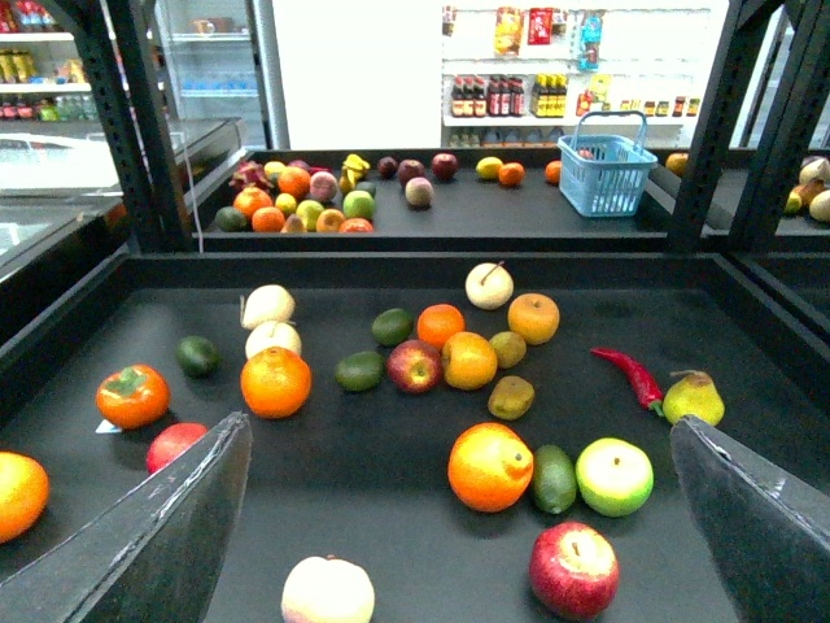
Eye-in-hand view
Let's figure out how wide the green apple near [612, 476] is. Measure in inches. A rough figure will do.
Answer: 3
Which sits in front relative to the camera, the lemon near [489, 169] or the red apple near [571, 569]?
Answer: red apple
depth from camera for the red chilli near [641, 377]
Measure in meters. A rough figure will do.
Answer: 0.76
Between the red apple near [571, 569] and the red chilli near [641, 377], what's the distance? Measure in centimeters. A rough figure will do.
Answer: 38
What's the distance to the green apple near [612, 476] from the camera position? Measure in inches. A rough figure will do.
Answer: 22
